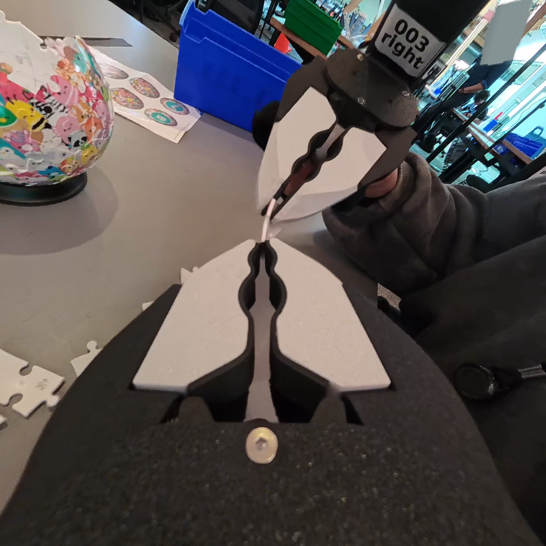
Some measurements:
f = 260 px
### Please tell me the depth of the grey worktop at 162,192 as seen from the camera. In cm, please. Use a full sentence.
The distance between the lens and the grey worktop at 162,192 is 29.1 centimeters.

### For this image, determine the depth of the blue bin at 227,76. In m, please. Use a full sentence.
From the lens, the blue bin at 227,76 is about 0.402 meters away.

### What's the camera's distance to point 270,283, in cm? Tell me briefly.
From the lens, point 270,283 is about 10.4 centimeters away.

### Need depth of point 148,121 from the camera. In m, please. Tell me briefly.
The depth of point 148,121 is 0.355 meters.

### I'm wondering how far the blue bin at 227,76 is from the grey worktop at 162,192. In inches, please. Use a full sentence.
The grey worktop at 162,192 and the blue bin at 227,76 sit about 9.9 inches from each other.

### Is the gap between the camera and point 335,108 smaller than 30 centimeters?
Yes.

